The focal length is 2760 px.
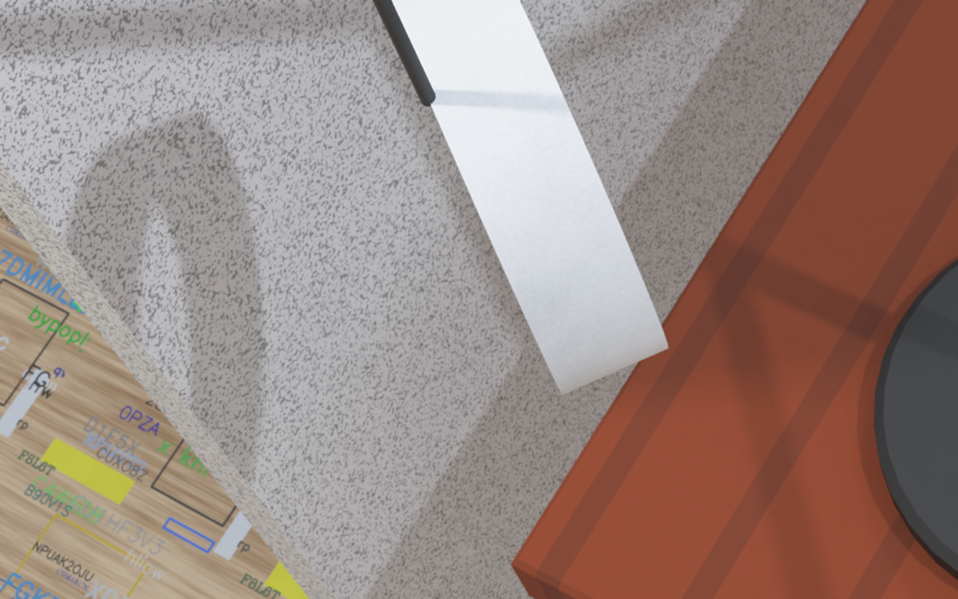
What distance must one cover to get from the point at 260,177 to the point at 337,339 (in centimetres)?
9.6

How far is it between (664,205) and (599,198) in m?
0.524

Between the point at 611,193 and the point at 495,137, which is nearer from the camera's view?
the point at 495,137

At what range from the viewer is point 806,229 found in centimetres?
82.1

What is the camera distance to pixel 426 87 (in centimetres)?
53.0

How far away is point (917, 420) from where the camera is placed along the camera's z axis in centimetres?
77.0

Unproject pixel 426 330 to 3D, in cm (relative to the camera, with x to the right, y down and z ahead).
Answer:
(-1.8, 1.0, 92.3)

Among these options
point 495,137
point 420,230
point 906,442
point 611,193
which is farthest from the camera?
point 611,193

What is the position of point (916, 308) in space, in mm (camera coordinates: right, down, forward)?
(125, 2, 786)

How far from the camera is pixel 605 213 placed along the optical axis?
1.747ft

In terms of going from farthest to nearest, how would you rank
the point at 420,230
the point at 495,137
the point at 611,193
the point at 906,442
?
1. the point at 611,193
2. the point at 420,230
3. the point at 906,442
4. the point at 495,137

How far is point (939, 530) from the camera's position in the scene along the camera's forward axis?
754 millimetres

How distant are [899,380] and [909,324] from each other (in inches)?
0.70

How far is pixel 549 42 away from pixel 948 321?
0.194 metres

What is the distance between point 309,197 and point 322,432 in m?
0.101

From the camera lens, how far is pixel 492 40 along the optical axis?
53.7 centimetres

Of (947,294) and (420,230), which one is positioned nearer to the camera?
(947,294)

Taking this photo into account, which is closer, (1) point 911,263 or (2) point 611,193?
(1) point 911,263

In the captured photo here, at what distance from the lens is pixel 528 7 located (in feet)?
2.919

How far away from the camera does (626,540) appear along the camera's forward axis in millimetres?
789

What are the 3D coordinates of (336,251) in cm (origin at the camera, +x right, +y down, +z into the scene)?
(-4.4, -1.5, 84.7)

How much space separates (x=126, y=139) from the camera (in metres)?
0.725

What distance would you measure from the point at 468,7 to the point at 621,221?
48.4cm
